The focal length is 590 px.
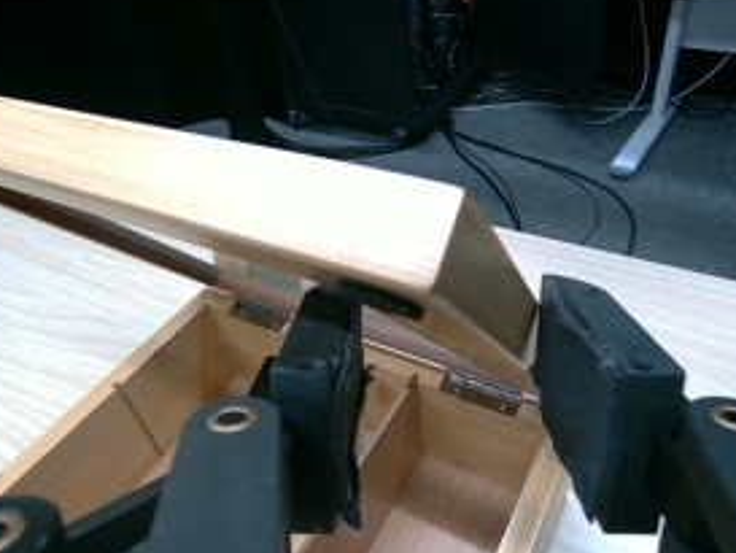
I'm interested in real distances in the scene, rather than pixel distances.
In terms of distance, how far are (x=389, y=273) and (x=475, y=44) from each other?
88.27 inches

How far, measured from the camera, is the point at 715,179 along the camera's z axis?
1.569 m

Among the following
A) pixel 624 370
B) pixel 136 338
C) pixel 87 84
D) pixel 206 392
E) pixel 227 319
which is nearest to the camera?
pixel 624 370

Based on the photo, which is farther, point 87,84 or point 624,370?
point 87,84

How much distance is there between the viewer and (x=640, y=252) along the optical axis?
4.536 ft

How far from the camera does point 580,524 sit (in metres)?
0.294

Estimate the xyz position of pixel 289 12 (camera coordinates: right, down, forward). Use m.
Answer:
(-0.220, -0.754, 1.691)

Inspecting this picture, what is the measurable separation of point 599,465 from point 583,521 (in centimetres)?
25.7

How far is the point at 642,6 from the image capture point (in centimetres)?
184.6

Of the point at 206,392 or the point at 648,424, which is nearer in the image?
the point at 648,424

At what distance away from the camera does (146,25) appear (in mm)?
1584

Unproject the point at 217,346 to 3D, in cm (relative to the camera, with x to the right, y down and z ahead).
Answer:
(-9.1, 4.3, 36.1)

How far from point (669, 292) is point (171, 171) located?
408 millimetres

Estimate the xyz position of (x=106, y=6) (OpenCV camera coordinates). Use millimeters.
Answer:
(-670, -694, 1546)

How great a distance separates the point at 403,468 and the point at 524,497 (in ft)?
0.305

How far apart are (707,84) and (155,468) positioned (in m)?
2.168

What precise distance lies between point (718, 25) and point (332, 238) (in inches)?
75.47

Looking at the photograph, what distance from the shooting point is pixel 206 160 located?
0.089 metres

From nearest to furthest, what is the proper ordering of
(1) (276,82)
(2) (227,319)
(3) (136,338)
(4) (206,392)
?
(2) (227,319) < (4) (206,392) < (3) (136,338) < (1) (276,82)

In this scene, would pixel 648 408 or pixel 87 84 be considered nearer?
pixel 648 408

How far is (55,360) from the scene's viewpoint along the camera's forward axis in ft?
1.437

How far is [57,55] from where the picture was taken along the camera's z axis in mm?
1581

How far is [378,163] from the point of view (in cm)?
183.6
